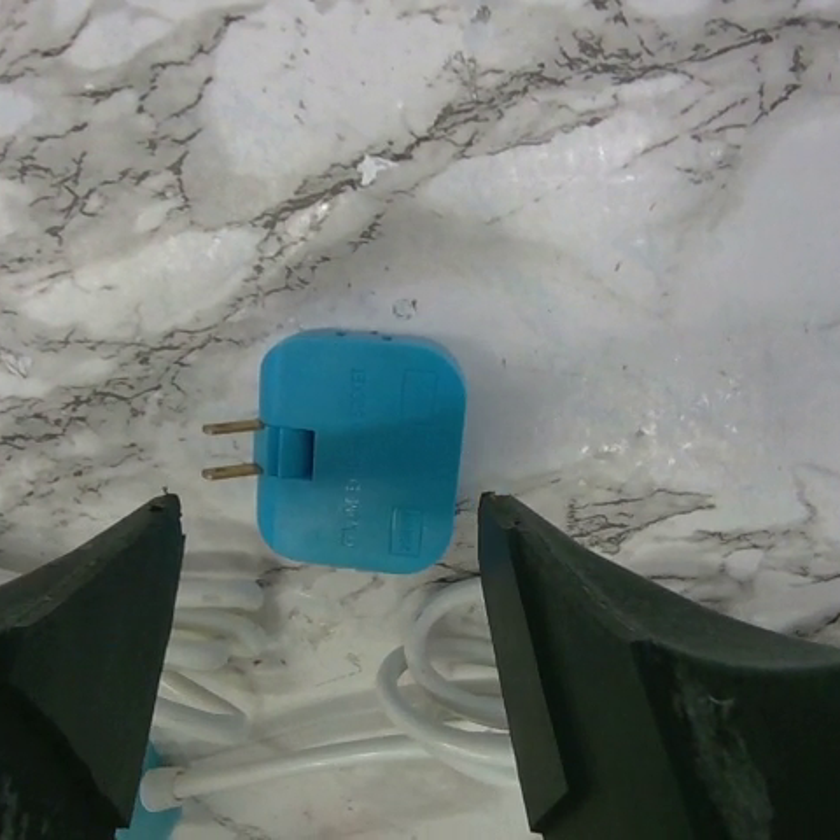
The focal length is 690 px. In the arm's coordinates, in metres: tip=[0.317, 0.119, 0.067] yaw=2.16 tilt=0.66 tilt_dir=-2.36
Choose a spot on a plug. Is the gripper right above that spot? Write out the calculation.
Plug: pixel (357, 429)
Going straight down, the gripper lands at: (361, 467)
Gap right in the image: about -0.001 m
Gap up in the image: about 0.010 m
Image right, in the arm's axes = (cos(yaw), sin(yaw)) = (cos(2.16), sin(2.16)) = (-0.556, 0.831)
Image up, in the arm's axes = (-sin(yaw), cos(yaw)) = (-0.831, -0.556)
Move = gap right * image right + gap up * image up = -0.001 * (-0.556, 0.831) + 0.010 * (-0.831, -0.556) = (-0.008, -0.006) m
New position = tip + move = (0.317, 0.119) + (-0.008, -0.006) = (0.309, 0.113) m
Length of the move = sqrt((-0.008)^2 + (-0.006)^2) = 0.010 m
Lined up (within 0.02 m)? 0.010 < 0.02, so yes
